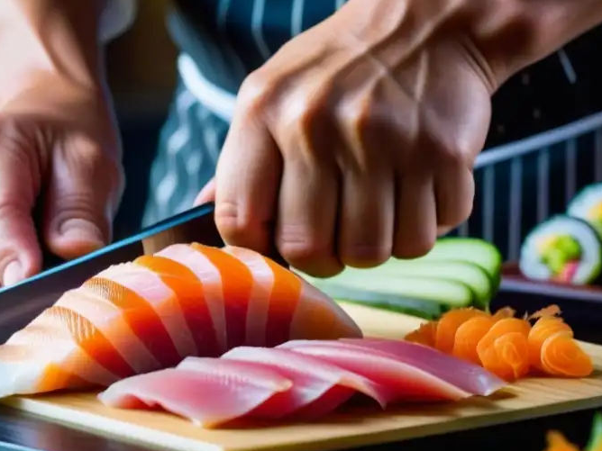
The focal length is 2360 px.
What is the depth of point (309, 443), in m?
0.751
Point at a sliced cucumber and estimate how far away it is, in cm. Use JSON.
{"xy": [397, 293], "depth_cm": 99.3}
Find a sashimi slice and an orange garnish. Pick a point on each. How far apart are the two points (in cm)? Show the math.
Sashimi slice: at (403, 366), depth ≈ 79.1 cm
Orange garnish: at (507, 342), depth ≈ 83.2 cm
Offset across the image ≈ 4.2 cm
Depth offset = 83.2 - 79.1 = 4.1 cm
Total distance = √(offset across the image² + depth offset²) = √(4.2² + 4.1²) = 5.9 cm
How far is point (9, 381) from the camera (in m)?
0.813
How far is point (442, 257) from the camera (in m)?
1.022
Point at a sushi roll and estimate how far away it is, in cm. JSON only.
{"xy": [563, 251], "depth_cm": 131.0}
